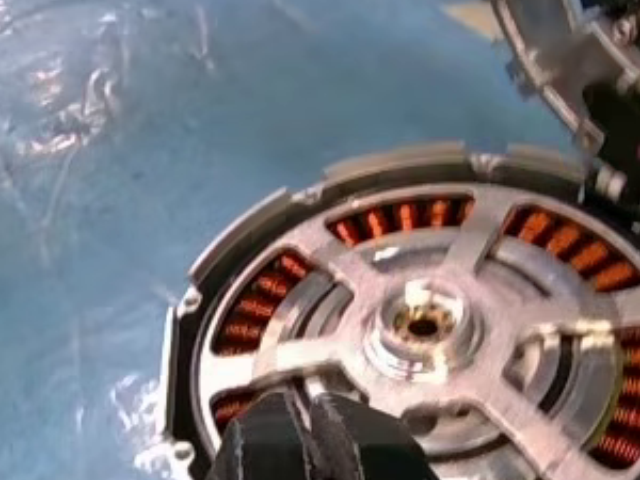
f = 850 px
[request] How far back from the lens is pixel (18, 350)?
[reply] 204 mm
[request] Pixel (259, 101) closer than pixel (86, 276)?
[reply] no
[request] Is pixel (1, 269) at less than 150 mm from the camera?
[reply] no
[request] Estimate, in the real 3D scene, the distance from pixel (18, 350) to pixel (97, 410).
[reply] 33 mm
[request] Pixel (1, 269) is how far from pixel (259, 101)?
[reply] 91 mm
